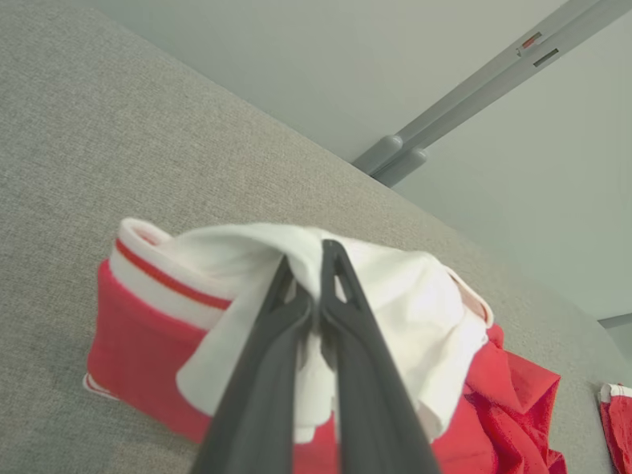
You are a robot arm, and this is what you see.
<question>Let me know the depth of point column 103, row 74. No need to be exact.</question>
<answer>29 cm</answer>
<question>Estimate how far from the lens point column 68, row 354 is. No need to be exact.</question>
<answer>20 cm</answer>
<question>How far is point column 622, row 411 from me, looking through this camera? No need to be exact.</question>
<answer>47 cm</answer>
